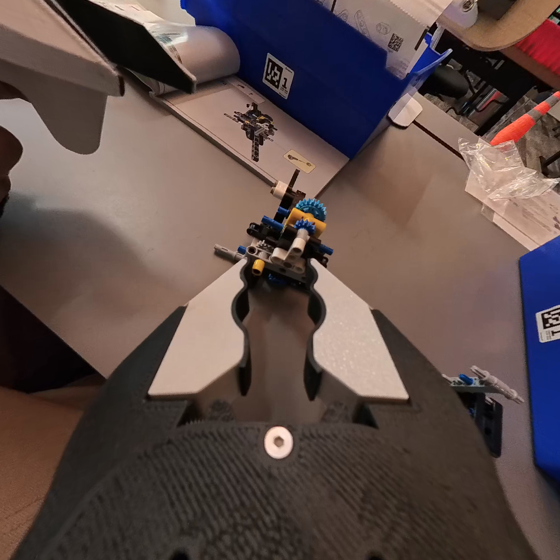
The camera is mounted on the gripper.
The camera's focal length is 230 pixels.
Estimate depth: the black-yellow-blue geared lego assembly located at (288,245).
about 6.0 inches

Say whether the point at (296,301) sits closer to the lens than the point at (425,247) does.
yes

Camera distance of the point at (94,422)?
about 2.2 inches

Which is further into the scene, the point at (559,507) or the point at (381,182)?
the point at (381,182)

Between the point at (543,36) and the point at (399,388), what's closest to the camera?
the point at (399,388)

